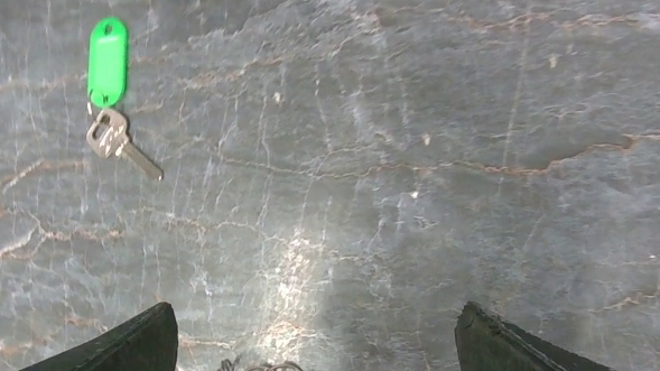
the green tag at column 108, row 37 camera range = 255 millimeters
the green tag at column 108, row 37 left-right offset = 112 millimeters left
